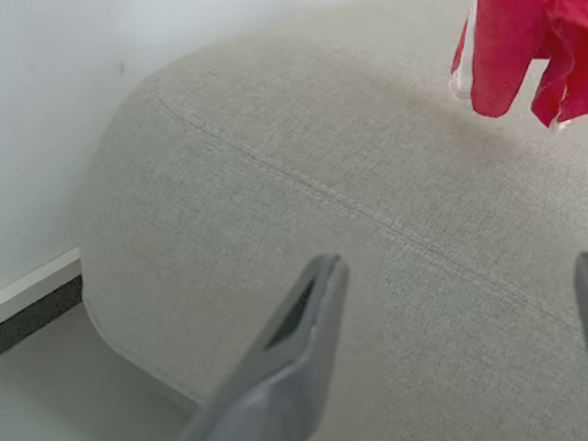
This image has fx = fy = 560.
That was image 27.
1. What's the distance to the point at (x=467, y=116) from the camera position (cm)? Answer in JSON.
{"estimate_cm": 41.6}
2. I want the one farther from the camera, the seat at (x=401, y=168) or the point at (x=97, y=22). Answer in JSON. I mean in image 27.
{"estimate": "point at (x=97, y=22)"}
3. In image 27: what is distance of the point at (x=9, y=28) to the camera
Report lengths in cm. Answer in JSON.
{"estimate_cm": 47.3}
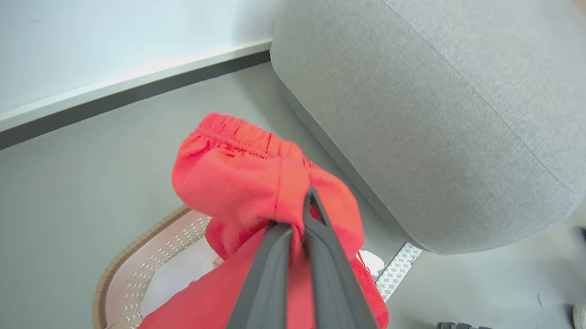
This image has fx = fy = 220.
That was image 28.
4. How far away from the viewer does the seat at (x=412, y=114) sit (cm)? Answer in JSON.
{"estimate_cm": 30.5}
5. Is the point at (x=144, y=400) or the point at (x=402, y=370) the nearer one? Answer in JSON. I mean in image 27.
{"estimate": "point at (x=402, y=370)"}
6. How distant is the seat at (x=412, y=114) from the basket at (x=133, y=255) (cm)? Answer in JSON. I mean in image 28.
{"estimate_cm": 38.9}
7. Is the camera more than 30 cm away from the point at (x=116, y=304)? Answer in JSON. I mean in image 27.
{"estimate": true}
